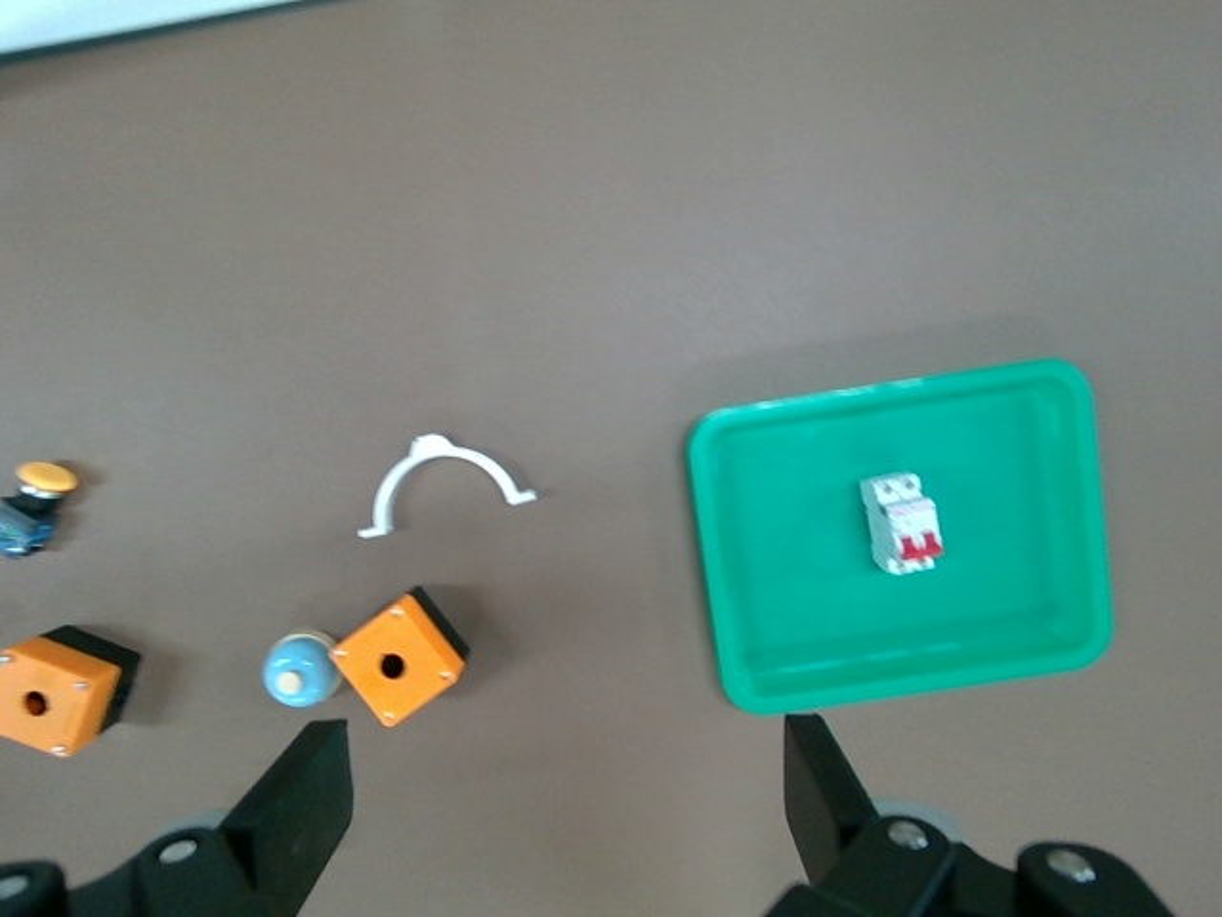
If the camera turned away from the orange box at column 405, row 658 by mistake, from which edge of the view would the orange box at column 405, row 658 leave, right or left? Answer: left
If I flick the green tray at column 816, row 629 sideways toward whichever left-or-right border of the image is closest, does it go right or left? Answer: right
